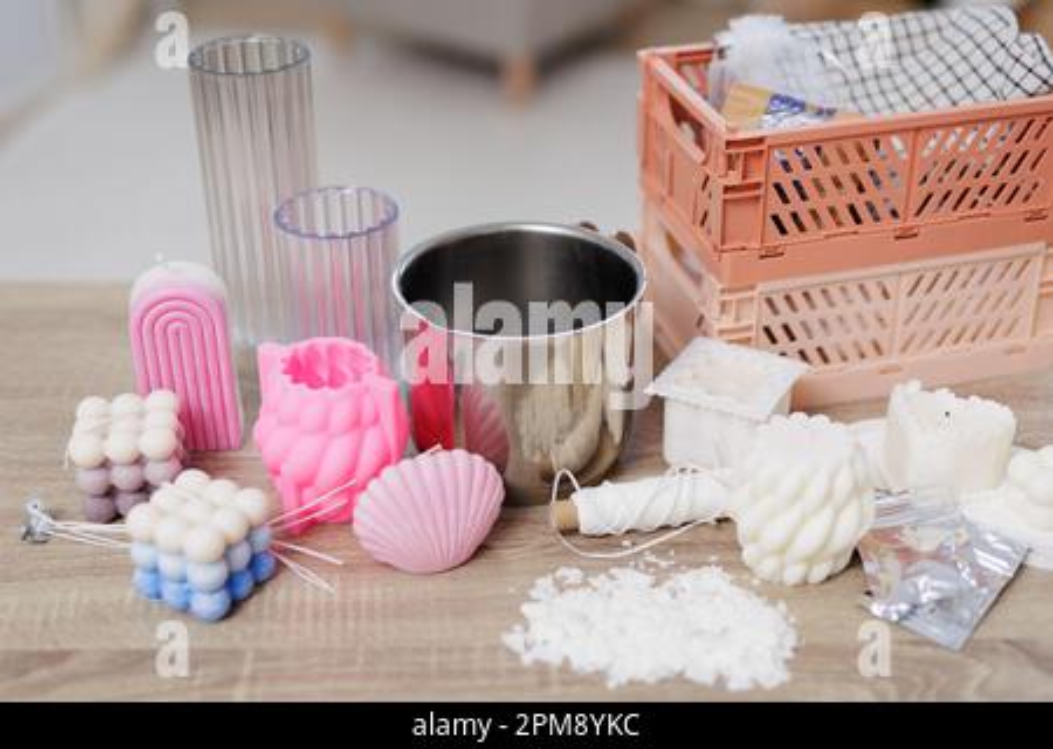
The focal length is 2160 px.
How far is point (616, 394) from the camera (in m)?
1.205
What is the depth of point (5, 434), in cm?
130.4
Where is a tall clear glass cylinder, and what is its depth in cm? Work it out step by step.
Location: (253, 167)
Edge pixels: (249, 356), (251, 36)
Size in pixels = sqrt((251 - 249)^2 + (356 - 36)^2) = 320 px
Real size ≈ 20.0 cm
Depth = focal length * real size / size in pixels = 2160 * 20.0 / 320 = 135.0 cm
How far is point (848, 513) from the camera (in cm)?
114.1
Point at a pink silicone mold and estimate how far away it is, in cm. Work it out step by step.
Location: (326, 422)
Edge pixels: (321, 338), (331, 520)
Size in pixels = sqrt((331 - 321)^2 + (520 - 338)^2) = 182 px
Real size ≈ 10.1 cm
Depth = focal length * real size / size in pixels = 2160 * 10.1 / 182 = 119.9 cm
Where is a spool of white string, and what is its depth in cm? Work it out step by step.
Location: (644, 506)
Edge pixels: (553, 523), (728, 492)
Size in pixels = sqrt((728 - 553)^2 + (523 - 492)^2) = 178 px
Real size ≈ 9.9 cm
Depth = focal length * real size / size in pixels = 2160 * 9.9 / 178 = 120.1 cm
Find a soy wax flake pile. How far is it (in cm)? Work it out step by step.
Location: (656, 628)
Edge pixels: (508, 630), (796, 640)
Size in pixels = sqrt((796 - 508)^2 + (640 - 630)^2) = 288 px
Real size ≈ 15.0 cm
Depth = focal length * real size / size in pixels = 2160 * 15.0 / 288 = 112.5 cm
